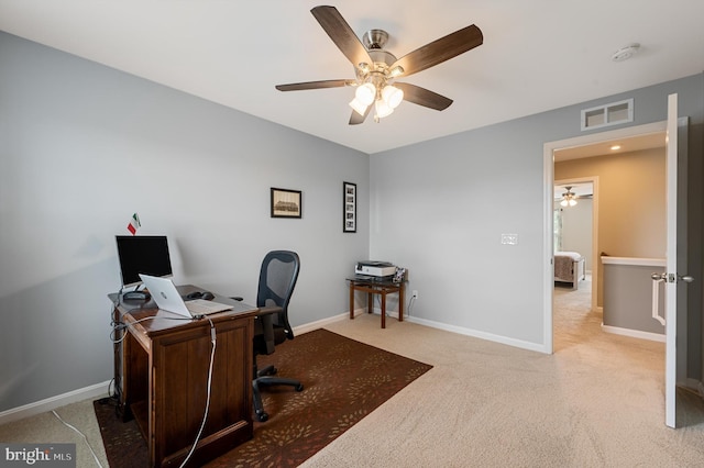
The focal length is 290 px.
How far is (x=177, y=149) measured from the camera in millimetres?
2604

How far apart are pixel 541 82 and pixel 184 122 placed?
10.1ft

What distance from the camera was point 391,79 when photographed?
1870 millimetres

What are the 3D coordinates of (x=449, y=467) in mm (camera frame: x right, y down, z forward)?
(504, 1209, 1524)

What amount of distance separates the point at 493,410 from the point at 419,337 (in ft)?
4.74

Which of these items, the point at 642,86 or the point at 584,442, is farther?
the point at 642,86

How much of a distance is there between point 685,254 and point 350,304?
3353mm

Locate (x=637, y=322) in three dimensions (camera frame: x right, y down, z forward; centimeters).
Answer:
(336, 104, 347)

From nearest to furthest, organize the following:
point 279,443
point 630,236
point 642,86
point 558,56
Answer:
point 279,443, point 558,56, point 642,86, point 630,236

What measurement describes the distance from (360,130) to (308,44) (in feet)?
5.46

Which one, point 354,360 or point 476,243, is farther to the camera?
point 476,243

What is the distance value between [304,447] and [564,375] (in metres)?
2.25

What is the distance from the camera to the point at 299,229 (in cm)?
362

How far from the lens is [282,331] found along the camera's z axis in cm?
212

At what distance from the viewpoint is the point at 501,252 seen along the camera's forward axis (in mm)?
3307

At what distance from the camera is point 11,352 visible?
190cm

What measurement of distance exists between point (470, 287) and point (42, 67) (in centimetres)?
423

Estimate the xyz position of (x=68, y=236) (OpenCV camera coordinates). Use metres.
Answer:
(-2.00, 0.02, 2.08)

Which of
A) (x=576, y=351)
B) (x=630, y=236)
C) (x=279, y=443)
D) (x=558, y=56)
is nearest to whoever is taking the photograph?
(x=279, y=443)

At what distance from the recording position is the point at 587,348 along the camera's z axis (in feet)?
10.1

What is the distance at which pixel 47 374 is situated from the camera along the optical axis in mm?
2016

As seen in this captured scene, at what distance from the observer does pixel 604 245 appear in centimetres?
438

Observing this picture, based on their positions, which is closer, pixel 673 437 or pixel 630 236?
pixel 673 437
